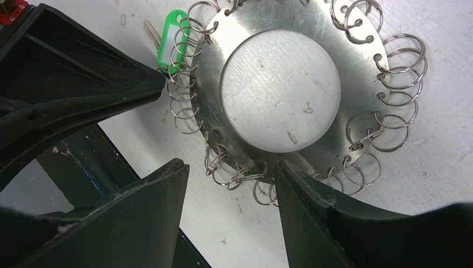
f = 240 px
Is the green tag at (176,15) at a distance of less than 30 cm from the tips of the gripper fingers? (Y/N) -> Y
